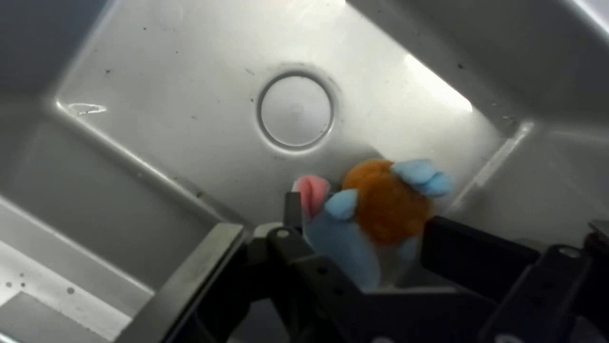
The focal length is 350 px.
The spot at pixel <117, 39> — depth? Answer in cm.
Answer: 17.7cm
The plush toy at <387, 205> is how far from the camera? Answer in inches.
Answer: 6.2in
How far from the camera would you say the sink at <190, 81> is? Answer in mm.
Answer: 183mm
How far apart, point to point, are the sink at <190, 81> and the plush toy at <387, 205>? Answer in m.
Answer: 0.118m
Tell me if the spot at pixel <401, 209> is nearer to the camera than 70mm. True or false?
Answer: False
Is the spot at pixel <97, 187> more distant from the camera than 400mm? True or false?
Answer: False
